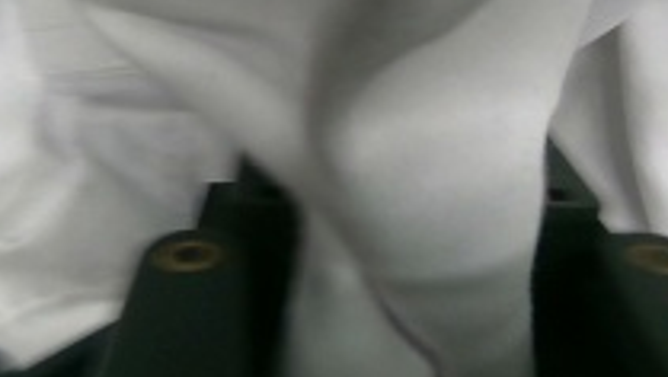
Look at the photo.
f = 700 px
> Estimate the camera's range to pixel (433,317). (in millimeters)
81
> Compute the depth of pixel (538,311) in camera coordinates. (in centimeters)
8.1
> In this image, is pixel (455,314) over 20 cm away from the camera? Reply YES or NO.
NO
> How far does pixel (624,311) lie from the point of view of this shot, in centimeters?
6.8
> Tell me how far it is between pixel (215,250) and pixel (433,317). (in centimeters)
2.6
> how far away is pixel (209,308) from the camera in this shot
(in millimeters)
68
